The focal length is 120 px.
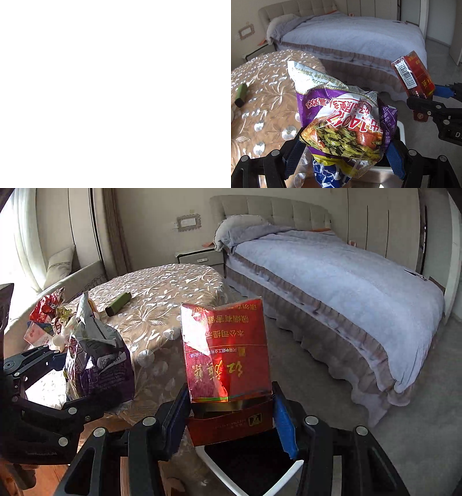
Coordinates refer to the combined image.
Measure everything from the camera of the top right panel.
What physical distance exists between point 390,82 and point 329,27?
2.480ft

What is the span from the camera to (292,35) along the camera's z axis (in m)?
1.131

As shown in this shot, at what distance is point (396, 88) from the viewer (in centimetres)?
79.0

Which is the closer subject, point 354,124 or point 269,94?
point 354,124

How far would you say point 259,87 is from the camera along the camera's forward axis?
246 millimetres

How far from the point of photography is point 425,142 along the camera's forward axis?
0.604 metres

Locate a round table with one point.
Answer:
(266, 87)

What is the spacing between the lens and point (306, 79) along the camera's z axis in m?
0.095

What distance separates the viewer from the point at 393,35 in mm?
697

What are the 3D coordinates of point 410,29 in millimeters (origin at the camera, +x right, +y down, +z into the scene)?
(726, -740, 1030)

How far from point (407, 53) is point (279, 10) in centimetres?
200.8

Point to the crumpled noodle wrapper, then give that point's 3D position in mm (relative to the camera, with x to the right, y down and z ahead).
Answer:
(342, 125), at (-3, 21, 75)

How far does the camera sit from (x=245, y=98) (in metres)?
0.212

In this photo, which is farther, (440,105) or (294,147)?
(440,105)

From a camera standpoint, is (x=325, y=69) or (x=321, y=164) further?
(x=325, y=69)

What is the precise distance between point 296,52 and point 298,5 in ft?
6.707

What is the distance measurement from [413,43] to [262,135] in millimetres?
829

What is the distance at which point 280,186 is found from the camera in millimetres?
38

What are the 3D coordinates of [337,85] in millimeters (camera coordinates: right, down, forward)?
(-7, -7, 95)
